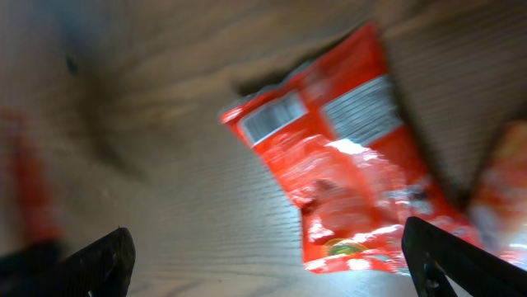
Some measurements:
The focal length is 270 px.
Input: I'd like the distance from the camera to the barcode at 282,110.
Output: Estimated at 16.8 cm.
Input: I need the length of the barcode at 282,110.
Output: I'd guess 4.3 cm.
